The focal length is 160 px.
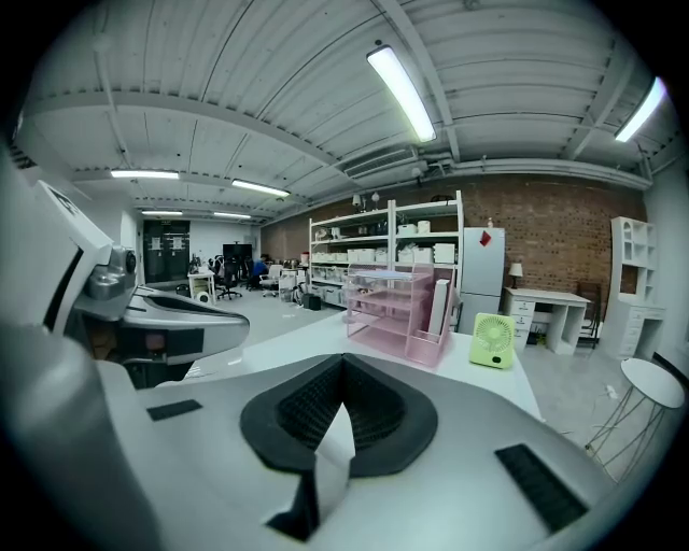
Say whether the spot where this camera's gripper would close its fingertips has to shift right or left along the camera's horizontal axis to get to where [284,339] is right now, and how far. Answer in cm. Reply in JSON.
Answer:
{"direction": "left", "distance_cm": 21.0}

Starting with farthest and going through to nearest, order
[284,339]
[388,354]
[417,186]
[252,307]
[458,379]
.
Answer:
[252,307] > [417,186] > [284,339] > [388,354] > [458,379]

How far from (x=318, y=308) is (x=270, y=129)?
3141mm

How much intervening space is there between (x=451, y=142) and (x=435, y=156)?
1.307 feet

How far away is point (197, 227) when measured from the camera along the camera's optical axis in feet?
15.259

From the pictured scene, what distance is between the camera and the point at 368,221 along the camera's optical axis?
10.096 ft

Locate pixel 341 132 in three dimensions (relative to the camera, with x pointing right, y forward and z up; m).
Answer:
(-0.004, 1.893, 2.020)

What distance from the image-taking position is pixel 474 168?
5.770 ft

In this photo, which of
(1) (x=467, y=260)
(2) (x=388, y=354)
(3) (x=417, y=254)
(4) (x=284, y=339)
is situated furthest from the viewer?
(3) (x=417, y=254)

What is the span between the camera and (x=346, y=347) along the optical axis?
0.524 metres

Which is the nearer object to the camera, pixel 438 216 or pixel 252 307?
pixel 438 216

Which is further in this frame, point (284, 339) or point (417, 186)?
point (417, 186)

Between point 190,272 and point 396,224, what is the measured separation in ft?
15.506

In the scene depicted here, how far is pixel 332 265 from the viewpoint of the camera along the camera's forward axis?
11.654 ft

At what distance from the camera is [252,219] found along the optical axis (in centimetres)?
526.0

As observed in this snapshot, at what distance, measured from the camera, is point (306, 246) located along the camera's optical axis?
478.4 cm

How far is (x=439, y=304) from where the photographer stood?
19.59 inches

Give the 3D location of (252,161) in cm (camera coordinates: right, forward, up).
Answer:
(-167.3, 246.1, 210.3)

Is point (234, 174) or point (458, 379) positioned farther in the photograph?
point (234, 174)

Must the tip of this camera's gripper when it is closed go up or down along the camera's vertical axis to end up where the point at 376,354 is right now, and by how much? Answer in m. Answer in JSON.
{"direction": "down", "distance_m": 0.198}

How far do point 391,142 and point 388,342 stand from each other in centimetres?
261.2

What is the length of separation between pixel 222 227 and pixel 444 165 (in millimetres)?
6970

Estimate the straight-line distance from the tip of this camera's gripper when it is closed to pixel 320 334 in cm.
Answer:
55.7

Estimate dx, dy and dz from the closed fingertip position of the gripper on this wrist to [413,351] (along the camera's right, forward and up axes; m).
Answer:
(0.216, 0.321, -0.172)

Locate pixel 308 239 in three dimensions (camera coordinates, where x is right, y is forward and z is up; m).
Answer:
(-0.994, 4.692, 1.032)

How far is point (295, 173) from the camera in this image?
122.53 inches

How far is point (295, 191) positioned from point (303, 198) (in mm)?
417
